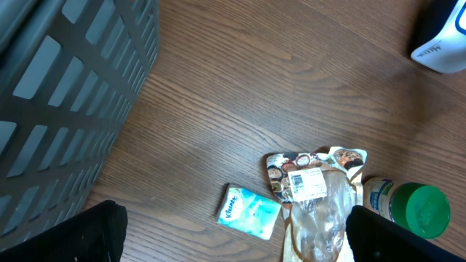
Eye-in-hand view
Coming at the green-lidded jar from the side opposite the gripper: is that from the right or left in the image?
Right
If the glossy teal tissue pack were shoved straight away from the green-lidded jar, which way would it slide in the camera's view, right or left?
Left
Say the grey slatted basket seen at (80, 44) is blown rightward. Does it drift toward the middle or the edge of the image?
The middle
